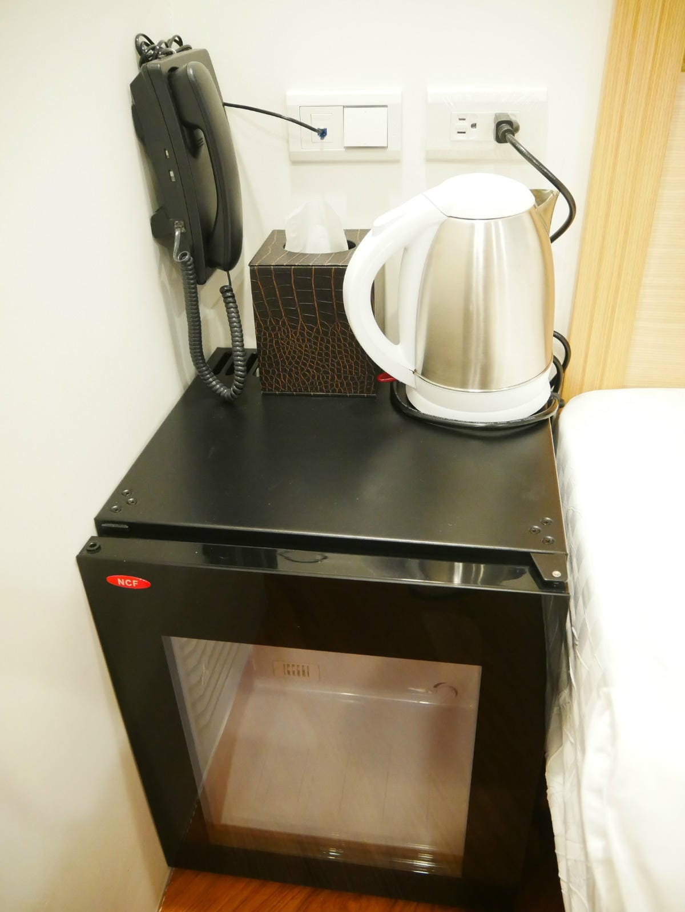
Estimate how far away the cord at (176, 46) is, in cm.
72.9
